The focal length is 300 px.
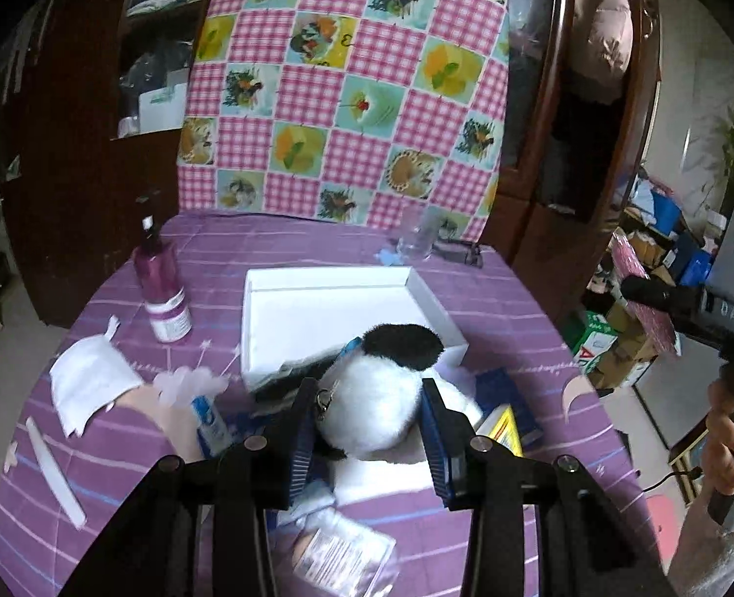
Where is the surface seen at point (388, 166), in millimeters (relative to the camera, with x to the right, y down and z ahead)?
(44, -280, 593)

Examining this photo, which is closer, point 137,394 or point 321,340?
point 137,394

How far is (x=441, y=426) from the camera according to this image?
3.29 inches

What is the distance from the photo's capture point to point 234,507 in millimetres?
49

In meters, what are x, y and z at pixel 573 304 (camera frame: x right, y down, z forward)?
(0.763, 0.015, 0.921)

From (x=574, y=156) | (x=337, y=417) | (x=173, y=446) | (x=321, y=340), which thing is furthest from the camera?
(x=574, y=156)

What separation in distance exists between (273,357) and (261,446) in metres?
0.292

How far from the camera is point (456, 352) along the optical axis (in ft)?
1.167

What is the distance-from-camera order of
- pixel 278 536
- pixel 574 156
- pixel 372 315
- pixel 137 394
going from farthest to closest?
pixel 574 156, pixel 372 315, pixel 137 394, pixel 278 536

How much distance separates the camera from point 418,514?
0.723ft

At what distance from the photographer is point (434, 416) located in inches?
3.49

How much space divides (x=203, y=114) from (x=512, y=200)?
0.768 m

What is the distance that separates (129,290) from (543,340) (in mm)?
725

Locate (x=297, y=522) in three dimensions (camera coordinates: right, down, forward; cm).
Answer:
(-6.0, 19.1, 20.0)

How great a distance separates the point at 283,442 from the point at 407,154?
61.2 centimetres

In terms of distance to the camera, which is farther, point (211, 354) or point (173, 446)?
point (211, 354)

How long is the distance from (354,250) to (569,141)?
62.4cm

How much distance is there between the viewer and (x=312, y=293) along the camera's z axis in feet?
1.523

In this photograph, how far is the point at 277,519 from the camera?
19.7cm

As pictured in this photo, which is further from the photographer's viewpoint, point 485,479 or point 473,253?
point 473,253

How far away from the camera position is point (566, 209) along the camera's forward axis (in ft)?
2.184

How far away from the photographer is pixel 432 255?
64.2cm

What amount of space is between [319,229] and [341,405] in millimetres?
598
